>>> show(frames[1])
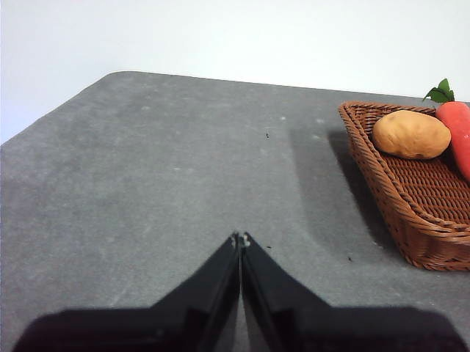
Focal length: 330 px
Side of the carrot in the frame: right.
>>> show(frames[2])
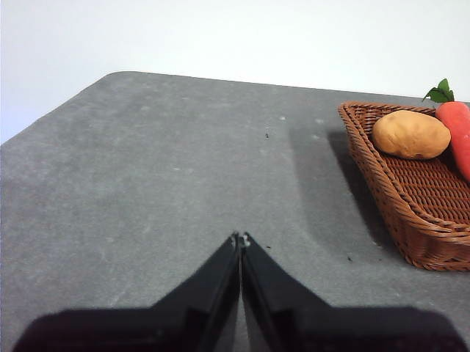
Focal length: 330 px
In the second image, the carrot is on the right.
